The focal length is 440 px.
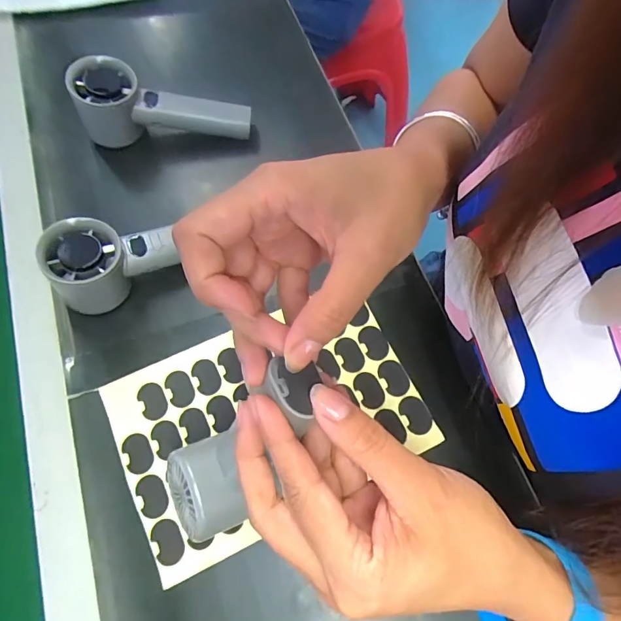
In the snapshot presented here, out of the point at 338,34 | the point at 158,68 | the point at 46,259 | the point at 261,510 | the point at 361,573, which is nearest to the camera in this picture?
the point at 361,573

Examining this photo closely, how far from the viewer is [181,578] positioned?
290 millimetres

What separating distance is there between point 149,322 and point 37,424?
0.11 metres

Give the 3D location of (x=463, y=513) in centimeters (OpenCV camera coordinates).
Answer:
(5.9, 7.9, 16.9)

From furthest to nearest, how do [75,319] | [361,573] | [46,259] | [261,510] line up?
[75,319], [46,259], [261,510], [361,573]

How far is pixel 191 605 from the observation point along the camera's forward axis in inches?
11.53

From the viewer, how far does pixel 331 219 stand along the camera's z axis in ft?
0.57

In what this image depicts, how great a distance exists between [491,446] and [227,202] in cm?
27.5

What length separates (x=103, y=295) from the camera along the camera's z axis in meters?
0.34

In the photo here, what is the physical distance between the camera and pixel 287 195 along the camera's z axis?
0.17 m

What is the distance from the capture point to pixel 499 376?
223 millimetres

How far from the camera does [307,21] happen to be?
0.74 metres

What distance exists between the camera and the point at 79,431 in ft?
1.07

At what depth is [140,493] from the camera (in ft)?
1.02

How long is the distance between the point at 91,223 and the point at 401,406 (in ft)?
0.90

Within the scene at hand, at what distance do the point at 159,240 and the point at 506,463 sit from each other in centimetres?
31.6

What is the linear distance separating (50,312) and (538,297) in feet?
1.12

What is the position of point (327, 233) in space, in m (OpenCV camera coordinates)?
(0.007, -0.031, 0.176)

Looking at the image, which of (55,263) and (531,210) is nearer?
(531,210)

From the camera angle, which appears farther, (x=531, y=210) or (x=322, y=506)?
(x=531, y=210)

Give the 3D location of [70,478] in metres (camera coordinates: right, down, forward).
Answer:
(-0.172, 0.120, 0.313)

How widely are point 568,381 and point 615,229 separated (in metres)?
0.07
